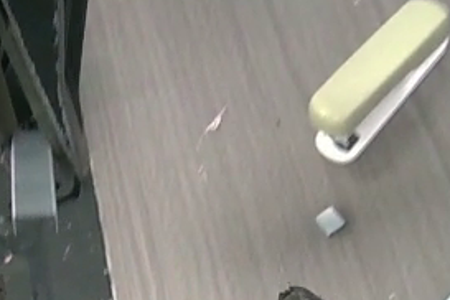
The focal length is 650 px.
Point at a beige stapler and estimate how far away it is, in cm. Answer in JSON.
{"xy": [379, 81], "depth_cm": 36.3}
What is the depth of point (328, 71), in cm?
43.0
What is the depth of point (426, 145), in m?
0.391
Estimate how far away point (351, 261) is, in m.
0.388
